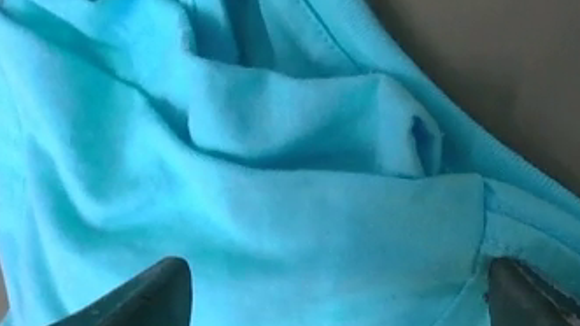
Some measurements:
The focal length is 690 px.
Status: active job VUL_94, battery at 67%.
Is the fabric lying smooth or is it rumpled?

It is rumpled, with several folds and creases.

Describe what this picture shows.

A close-up of creased turquoise cloth with visible seams on a plain brownish surface, with dark gripper tips at the bottom corners.

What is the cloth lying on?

The cloth is lying on a plain brownish-grey surface.

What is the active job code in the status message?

VUL_94

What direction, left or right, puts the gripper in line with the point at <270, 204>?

left

